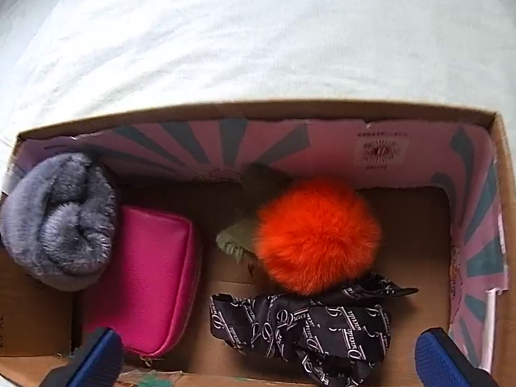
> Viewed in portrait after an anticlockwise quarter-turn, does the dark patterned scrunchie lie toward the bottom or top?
top
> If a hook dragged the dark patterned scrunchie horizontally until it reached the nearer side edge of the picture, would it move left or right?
right
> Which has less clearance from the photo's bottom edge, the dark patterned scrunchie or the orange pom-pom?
the dark patterned scrunchie
